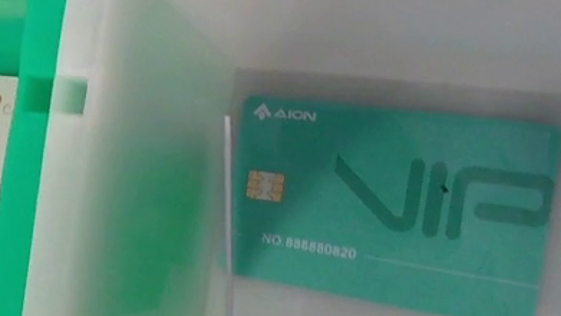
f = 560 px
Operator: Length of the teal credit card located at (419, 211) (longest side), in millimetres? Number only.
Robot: 84
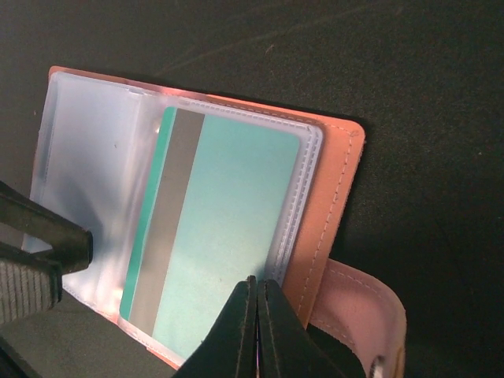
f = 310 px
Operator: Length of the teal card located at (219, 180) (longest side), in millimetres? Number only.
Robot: 88
